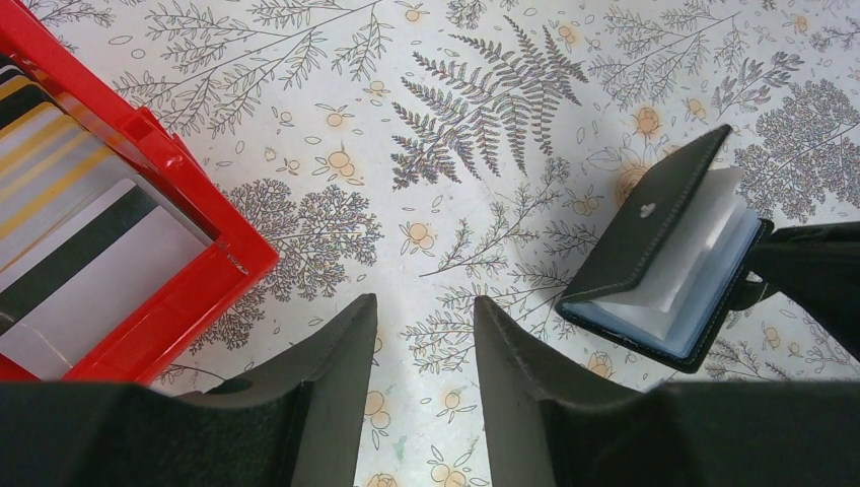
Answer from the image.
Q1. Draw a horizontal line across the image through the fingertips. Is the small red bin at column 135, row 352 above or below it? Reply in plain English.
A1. The small red bin at column 135, row 352 appears below the fingertips in the image.

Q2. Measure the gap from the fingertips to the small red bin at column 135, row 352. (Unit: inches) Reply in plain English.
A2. The gap between the jaw tips and the small red bin at column 135, row 352 is about 4.7 in.

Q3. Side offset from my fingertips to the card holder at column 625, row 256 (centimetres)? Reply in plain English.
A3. Lining my fingers up with the card holder at column 625, row 256 takes a sideways move of 9.3 cm to the right.

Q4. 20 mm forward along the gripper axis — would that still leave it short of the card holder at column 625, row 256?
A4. Yes.

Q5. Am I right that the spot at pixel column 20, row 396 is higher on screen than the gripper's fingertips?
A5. No.

